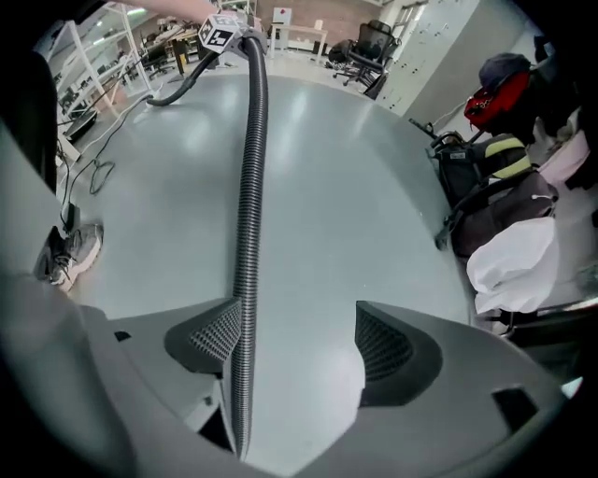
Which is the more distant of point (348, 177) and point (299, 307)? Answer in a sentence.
Point (348, 177) is further away.
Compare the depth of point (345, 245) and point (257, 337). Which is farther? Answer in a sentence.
I think point (345, 245).
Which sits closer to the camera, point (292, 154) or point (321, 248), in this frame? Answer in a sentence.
That's point (321, 248).
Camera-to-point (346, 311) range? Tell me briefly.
Looks like 244 millimetres.
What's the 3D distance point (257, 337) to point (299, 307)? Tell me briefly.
~90 millimetres
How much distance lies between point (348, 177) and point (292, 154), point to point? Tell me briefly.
About 160 millimetres apart.
